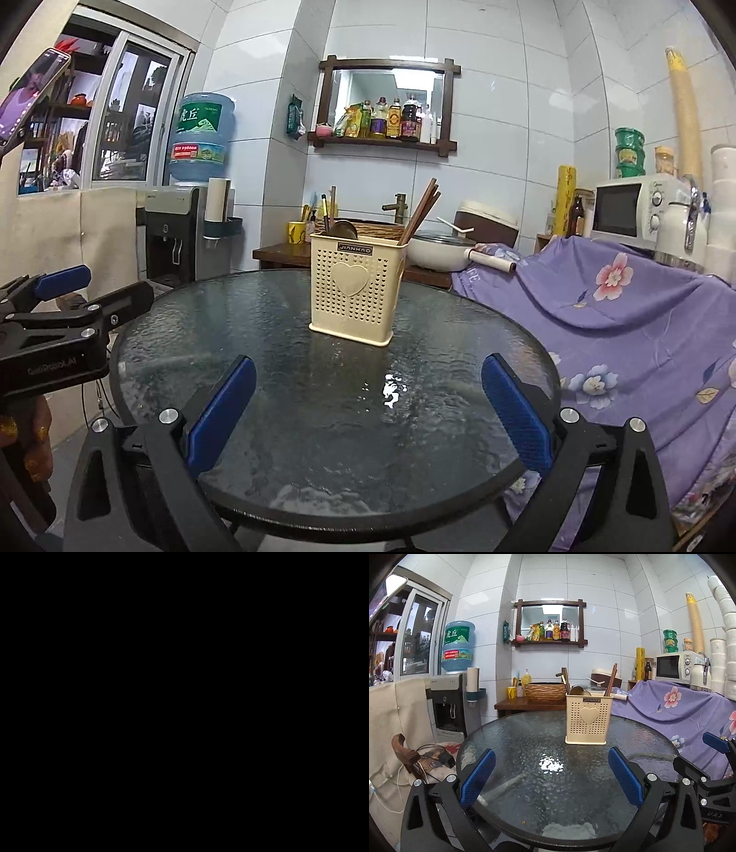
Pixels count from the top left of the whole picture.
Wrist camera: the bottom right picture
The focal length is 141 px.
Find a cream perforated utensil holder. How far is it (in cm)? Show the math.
Position in the image: (588, 719)
Edge pixels: (566, 718), (609, 719)
Span in pixels = sqrt((609 - 566)^2 + (719 - 718)^2) = 43 px
Real span: about 13.1 cm
Depth = focal length * real span / span in pixels = 141 * 13.1 / 43 = 43.0 cm
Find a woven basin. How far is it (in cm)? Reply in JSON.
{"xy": [544, 691], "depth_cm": 102.9}
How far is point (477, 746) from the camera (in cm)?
39.9
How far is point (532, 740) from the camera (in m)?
0.464
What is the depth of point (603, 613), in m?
1.249
